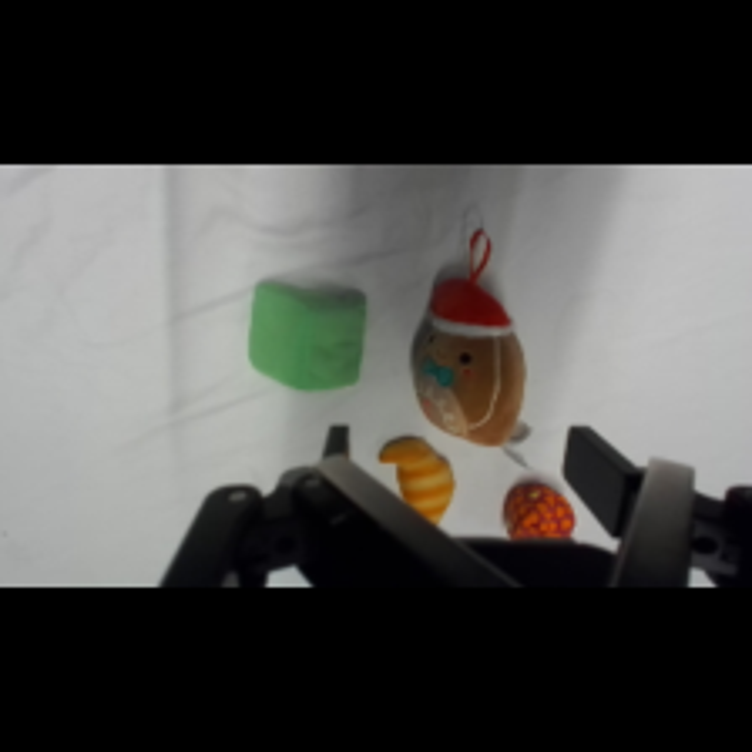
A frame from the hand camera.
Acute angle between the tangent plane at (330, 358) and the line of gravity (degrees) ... 58°
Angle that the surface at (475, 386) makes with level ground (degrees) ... 23°
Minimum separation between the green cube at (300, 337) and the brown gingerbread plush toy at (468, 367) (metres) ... 0.05 meters
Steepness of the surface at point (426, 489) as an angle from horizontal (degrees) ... 11°
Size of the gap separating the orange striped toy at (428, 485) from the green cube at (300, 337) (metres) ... 0.08 meters
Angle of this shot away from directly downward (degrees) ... 19°
